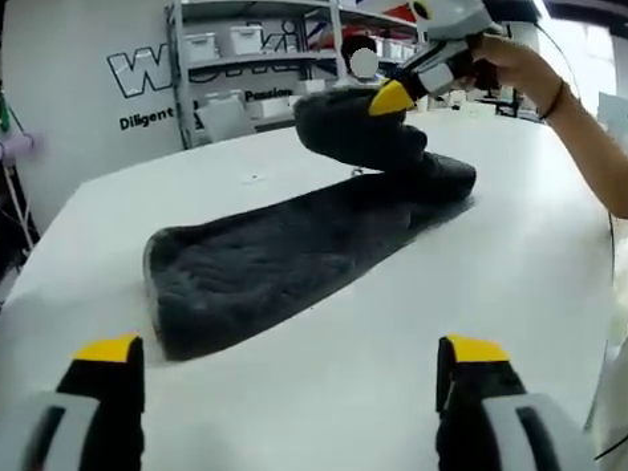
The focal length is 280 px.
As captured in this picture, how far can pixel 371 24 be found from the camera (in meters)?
2.992

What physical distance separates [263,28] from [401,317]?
11.523ft

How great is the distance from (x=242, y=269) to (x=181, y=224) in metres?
0.195

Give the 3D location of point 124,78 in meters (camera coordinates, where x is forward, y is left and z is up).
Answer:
(1.871, 1.795, 1.443)

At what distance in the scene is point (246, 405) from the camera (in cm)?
14.4

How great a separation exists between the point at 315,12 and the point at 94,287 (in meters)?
3.490

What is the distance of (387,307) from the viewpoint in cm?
21.1

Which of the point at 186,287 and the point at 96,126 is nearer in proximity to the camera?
the point at 186,287

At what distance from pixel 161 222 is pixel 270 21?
336.6 centimetres

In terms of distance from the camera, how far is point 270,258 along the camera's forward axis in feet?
0.826

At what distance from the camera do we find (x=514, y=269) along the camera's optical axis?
0.721ft

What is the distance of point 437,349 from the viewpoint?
6.57 inches

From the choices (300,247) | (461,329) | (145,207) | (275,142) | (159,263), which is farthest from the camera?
(275,142)

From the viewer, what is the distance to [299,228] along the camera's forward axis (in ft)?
0.950

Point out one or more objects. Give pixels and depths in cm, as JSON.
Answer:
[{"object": "grey towel", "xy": [286, 252], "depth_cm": 25.9}, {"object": "white table", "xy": [324, 411], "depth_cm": 13.9}]

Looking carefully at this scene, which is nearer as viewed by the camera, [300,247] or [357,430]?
[357,430]

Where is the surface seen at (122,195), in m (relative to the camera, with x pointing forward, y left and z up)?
(0.551, 0.458, 0.087)

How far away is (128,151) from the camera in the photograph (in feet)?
7.079
